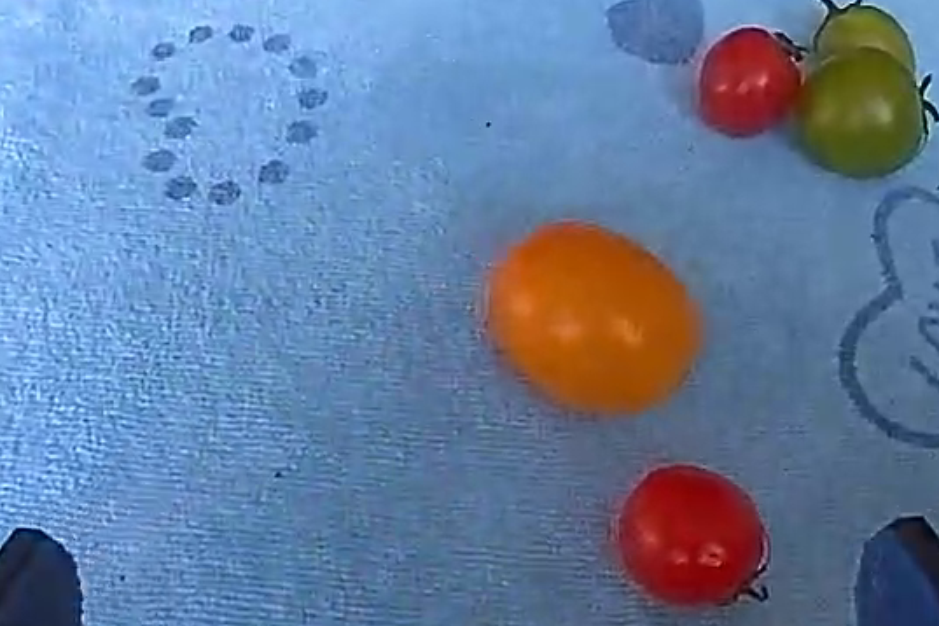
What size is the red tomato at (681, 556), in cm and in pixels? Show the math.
Physical size ≈ 2.6 cm
Edges: (659, 602), (722, 476)
Apparent size = √((722 − 659)² + (602 − 476)²) = 141 px
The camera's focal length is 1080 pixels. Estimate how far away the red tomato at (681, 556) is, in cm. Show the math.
Distance from the camera = focal length × physical size ÷ apparent size = 1080 × 2.6 ÷ 141 = 19.9 cm
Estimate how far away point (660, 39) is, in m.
0.307
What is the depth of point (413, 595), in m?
0.190
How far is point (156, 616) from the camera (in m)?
0.180
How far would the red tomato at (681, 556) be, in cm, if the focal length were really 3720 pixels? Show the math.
Distance from the camera = focal length × physical size ÷ apparent size = 3720 × 2.6 ÷ 141 = 68.6 cm
